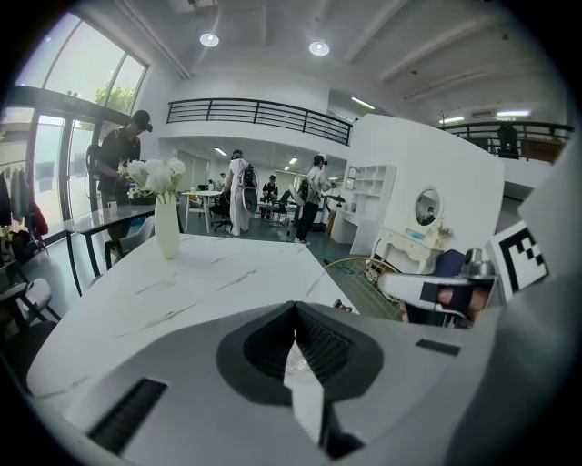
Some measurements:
Tell me how far into the scene the spot at pixel <175, 307> sits, measured from the camera. Use meters. No need to be exact.
0.2 m
Tell me how far into the scene the vase at <165, 227> sits, measured from the camera. Use meters. No need to be exact.
0.3 m
Tell me how far into the scene the spot at pixel <293, 121> sits, measured from the camera. Use meters. No need to be exact.
3.5 m
Tell me how far into the scene the spot at pixel <200, 282> sits, measured from the camera. Use meters. No need to be exact.
0.3 m
Tell me how far into the scene the spot at pixel <199, 263> sits, measured from the camera. Use meters. No need to be exact.
0.4 m
